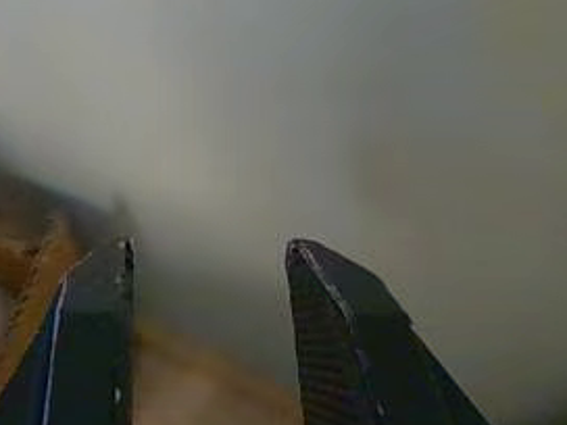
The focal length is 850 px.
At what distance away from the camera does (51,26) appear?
0.307 metres

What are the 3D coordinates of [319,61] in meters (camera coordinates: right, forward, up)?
(0.010, 0.254, 0.045)

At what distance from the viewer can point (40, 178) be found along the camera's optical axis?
1.615ft

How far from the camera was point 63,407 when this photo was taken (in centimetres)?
7.5

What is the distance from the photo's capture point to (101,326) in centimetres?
8.6

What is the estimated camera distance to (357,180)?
31.2 cm

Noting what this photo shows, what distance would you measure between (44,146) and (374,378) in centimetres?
38.3

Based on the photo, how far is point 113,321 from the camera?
0.087 meters

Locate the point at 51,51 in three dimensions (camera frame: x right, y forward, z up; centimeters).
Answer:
(-9.2, 32.6, 6.4)

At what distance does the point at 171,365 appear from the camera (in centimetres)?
81.2

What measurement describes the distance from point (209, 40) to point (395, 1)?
0.238 ft

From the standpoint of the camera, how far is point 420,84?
245 mm

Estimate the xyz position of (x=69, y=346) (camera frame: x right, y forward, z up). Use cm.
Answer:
(-2.1, 8.2, -1.3)

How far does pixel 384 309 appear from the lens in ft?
0.309
